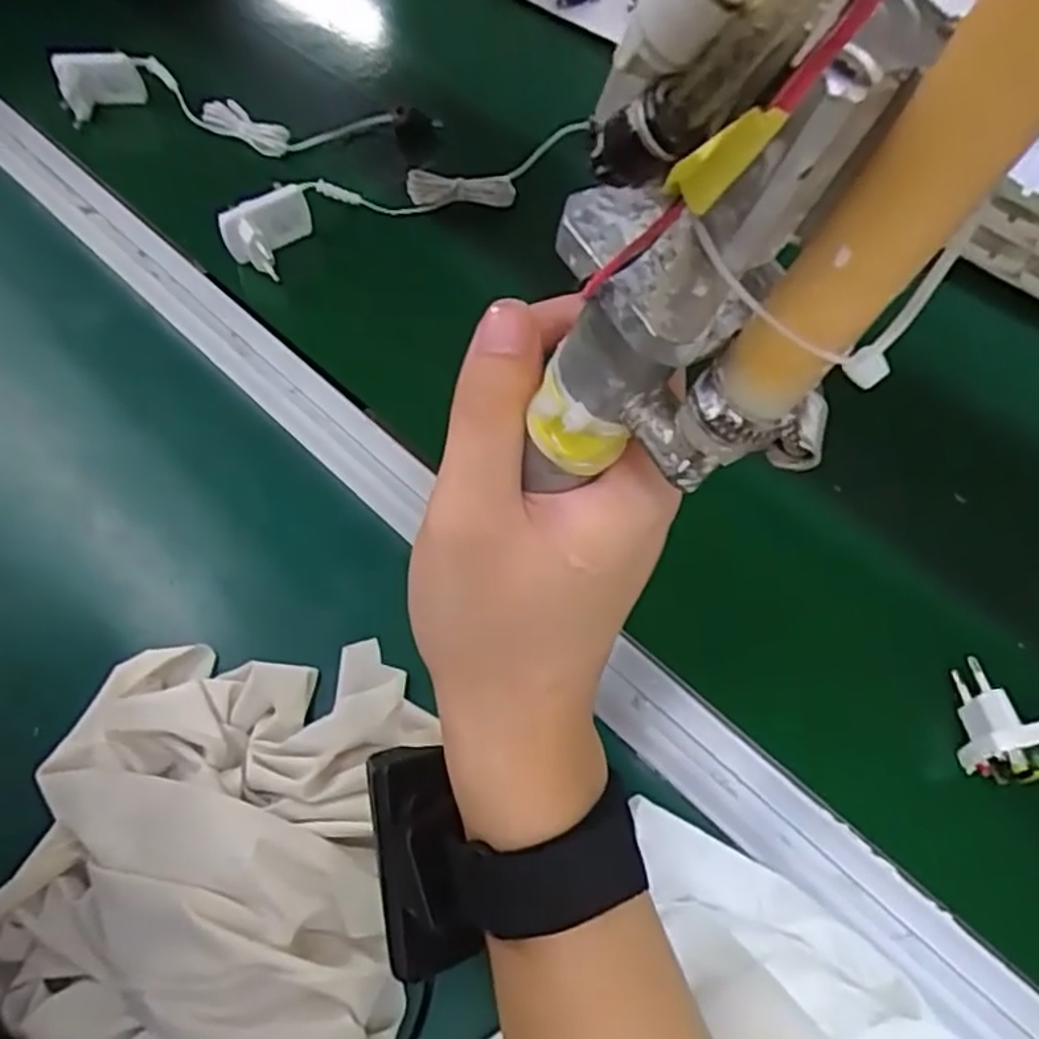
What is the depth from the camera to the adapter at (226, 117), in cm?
63.0
